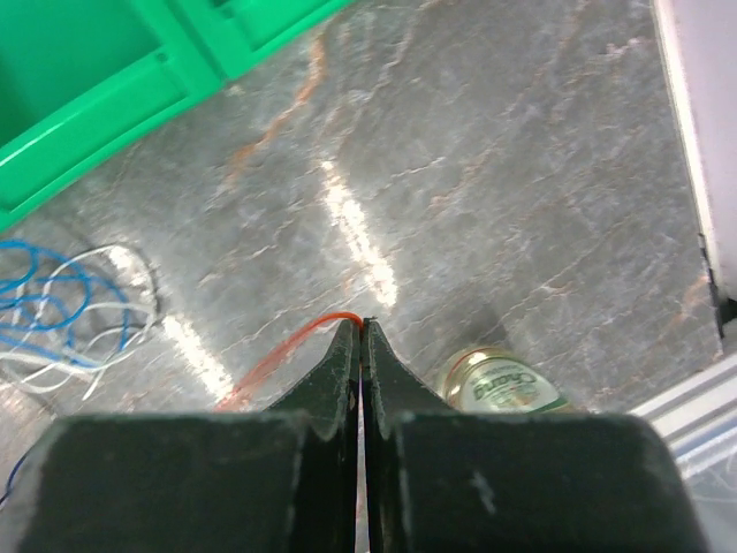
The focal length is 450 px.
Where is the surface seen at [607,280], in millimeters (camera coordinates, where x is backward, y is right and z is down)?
(-289, 155, 2)

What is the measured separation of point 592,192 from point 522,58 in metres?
0.090

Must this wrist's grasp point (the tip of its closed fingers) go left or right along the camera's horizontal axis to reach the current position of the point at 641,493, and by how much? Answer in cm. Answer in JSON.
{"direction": "right", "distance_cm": 2.1}

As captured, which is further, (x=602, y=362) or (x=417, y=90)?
(x=602, y=362)

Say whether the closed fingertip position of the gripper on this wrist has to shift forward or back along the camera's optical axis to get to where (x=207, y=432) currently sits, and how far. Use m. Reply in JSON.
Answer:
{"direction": "back", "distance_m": 0.116}

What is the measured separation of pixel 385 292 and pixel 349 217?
4.9cm

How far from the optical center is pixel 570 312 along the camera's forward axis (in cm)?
29.1

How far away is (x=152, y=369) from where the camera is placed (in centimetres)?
25.2

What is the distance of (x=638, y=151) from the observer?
26.6 cm

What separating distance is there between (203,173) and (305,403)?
0.581 ft

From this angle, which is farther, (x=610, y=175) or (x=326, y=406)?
(x=610, y=175)

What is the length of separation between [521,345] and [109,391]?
249 millimetres

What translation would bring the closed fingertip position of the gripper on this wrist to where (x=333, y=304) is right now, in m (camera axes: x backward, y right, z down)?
(-0.111, -0.017, -0.002)

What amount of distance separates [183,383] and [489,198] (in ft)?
0.674

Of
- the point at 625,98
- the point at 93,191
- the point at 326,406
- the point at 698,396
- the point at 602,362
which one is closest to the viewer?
the point at 326,406

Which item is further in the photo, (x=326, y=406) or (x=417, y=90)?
(x=417, y=90)

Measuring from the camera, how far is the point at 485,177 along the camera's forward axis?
0.254 meters

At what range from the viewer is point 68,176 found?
187 millimetres

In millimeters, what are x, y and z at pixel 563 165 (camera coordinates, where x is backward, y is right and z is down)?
(-260, 114, -65)

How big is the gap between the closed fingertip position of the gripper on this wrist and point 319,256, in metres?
0.108

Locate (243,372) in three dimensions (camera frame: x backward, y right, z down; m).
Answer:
(-0.263, -0.072, 0.056)

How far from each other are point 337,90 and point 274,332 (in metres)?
0.135

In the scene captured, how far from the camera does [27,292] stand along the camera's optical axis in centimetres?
22.8

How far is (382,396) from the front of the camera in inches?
3.25

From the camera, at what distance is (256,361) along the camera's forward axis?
26.2 centimetres

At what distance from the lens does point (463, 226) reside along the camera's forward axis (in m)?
0.260

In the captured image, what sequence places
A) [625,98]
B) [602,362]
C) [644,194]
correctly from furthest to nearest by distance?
[602,362], [644,194], [625,98]
